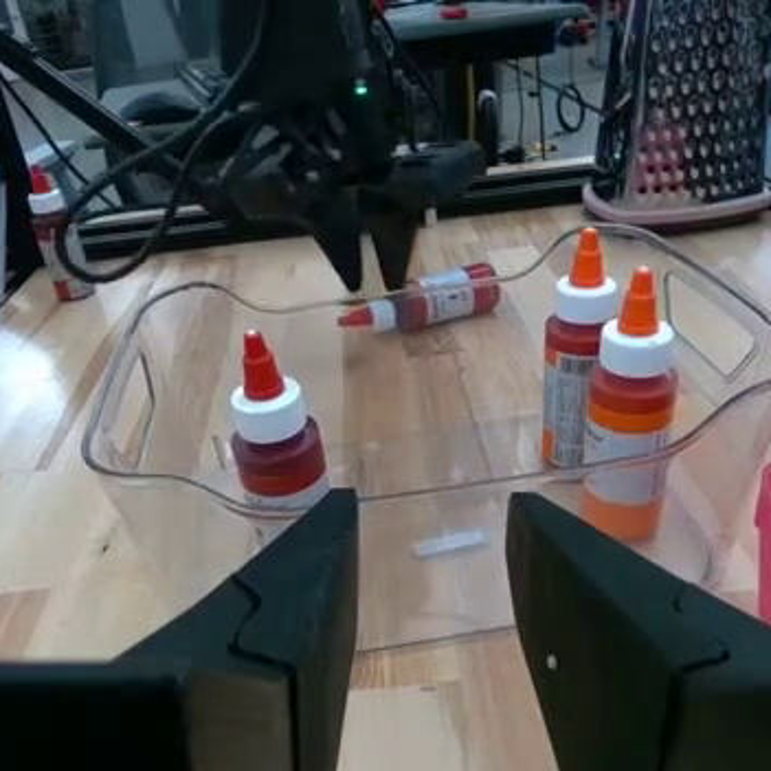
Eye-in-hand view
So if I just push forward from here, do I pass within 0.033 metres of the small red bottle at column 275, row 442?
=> Nope.
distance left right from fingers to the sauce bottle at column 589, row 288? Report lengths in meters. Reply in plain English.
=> The side offset from the fingertips to the sauce bottle at column 589, row 288 works out to 0.085 metres to the right.
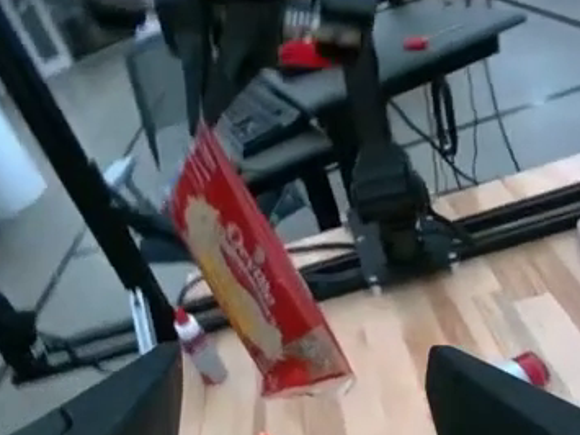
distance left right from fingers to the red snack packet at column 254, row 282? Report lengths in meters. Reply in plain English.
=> The side offset from the fingertips to the red snack packet at column 254, row 282 works out to 0.013 metres to the left.
